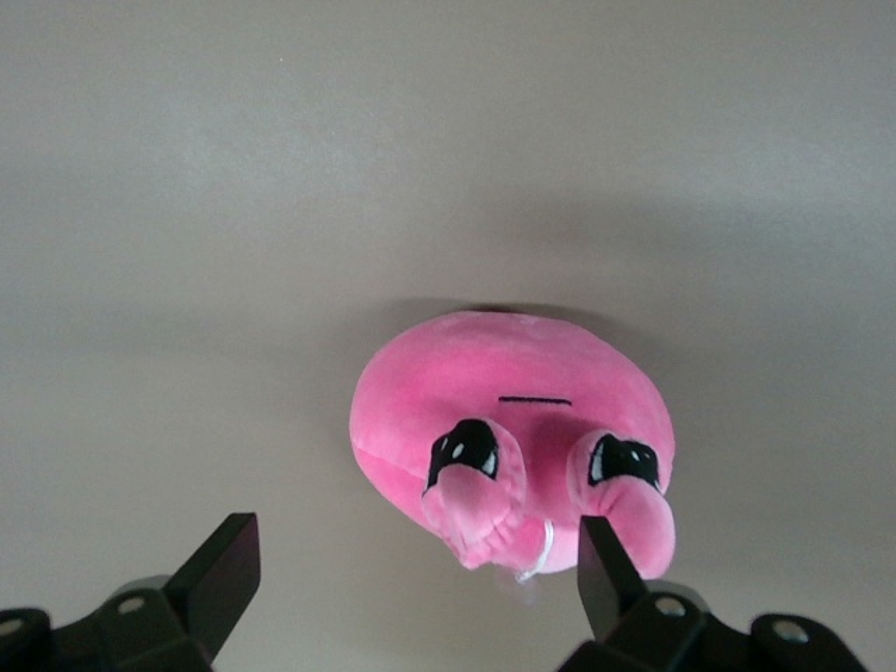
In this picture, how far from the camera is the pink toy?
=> Approximately 25.7 cm.
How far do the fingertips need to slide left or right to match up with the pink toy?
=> 3.8 cm to the right.
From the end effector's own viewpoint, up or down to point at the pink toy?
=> Up.
